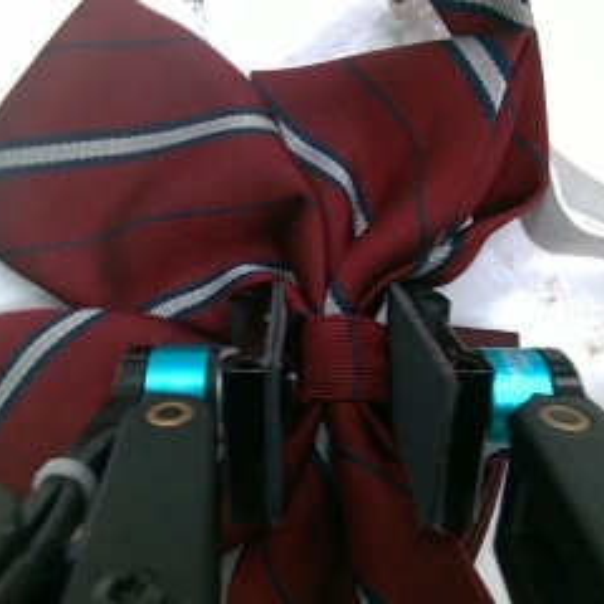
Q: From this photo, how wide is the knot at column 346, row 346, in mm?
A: Approximately 15 millimetres.
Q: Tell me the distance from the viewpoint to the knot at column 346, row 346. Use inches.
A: Its depth is about 3.6 inches.
